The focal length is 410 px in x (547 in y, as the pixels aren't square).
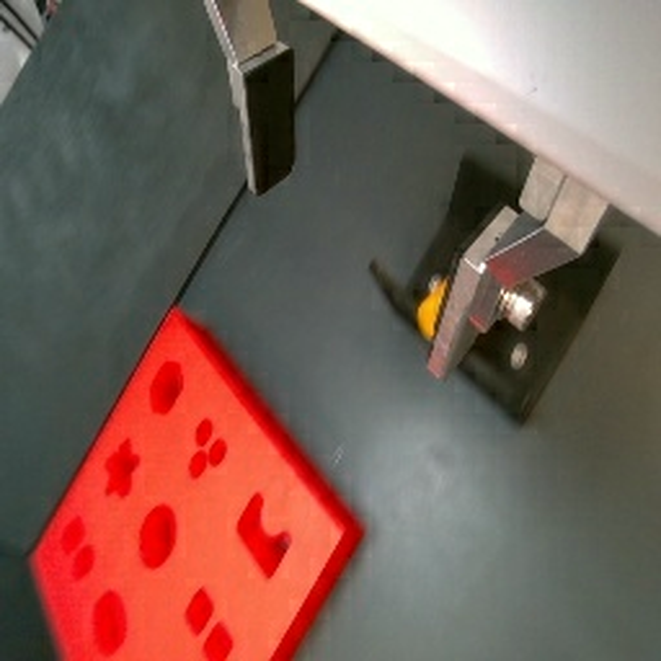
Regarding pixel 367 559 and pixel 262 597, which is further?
pixel 367 559

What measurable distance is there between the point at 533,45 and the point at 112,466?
0.41 metres

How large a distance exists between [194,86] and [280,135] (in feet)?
1.06

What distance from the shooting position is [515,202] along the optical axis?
0.29 metres

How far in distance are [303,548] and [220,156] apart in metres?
0.31

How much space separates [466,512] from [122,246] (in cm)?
38.0

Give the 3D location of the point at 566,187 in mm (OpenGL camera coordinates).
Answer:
(52, 23, -85)

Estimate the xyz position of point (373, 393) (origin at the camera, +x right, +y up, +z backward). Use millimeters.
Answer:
(42, -38, -340)

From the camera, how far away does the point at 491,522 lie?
28.4 cm

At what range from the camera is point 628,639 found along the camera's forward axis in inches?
9.52

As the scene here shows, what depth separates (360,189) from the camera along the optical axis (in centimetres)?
39.0

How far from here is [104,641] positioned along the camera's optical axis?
33.8 centimetres

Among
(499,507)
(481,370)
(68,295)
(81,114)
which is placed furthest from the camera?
(68,295)

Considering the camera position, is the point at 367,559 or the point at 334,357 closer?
the point at 367,559

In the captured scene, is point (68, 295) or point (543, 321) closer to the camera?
point (543, 321)

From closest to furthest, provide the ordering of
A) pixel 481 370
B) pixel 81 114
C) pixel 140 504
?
pixel 481 370 < pixel 140 504 < pixel 81 114

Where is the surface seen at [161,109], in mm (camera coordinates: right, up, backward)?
(-164, 171, -409)

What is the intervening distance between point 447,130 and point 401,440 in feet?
0.70

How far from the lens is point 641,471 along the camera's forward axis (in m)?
0.26

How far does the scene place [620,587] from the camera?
24.8 cm

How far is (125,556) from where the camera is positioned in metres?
0.34

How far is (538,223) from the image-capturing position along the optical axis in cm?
9.4

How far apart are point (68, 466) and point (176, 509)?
0.668ft
